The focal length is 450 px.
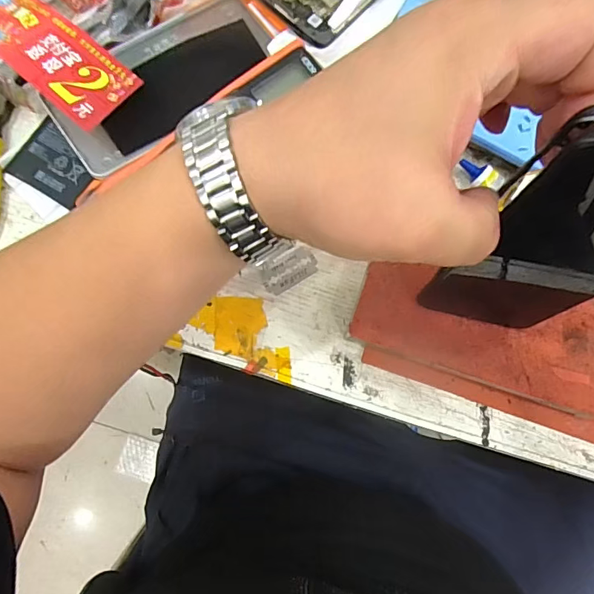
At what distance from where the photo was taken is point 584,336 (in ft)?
0.972

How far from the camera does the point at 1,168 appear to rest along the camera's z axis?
0.324 meters

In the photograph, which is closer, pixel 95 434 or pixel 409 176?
pixel 409 176

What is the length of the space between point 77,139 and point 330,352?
9.01 inches

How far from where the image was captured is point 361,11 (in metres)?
0.352

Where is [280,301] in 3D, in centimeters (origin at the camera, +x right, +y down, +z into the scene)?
(-1.2, 0.4, 32.2)

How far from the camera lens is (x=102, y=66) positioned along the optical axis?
311mm

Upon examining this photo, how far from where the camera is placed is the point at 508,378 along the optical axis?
28.7cm

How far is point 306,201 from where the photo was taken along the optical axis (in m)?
0.163

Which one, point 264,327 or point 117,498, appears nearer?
point 264,327

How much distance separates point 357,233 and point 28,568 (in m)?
1.095

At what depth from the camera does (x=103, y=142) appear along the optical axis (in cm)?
31.8

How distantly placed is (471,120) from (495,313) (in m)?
0.175

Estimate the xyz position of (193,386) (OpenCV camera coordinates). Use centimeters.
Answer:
(-11.6, 10.0, 49.2)

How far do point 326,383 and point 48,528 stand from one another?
0.916m

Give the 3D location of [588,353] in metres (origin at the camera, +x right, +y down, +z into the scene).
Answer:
(0.191, 0.038, 0.294)

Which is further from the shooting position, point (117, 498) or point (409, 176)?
point (117, 498)

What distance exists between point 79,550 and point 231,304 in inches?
37.42

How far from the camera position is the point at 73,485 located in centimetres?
93.0

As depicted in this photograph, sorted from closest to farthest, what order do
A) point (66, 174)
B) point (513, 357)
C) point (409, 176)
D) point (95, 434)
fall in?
point (409, 176) → point (513, 357) → point (66, 174) → point (95, 434)

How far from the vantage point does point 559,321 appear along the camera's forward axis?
298mm

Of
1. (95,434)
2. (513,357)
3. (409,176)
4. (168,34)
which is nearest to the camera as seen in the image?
(409,176)

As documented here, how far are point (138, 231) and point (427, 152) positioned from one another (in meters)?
0.111
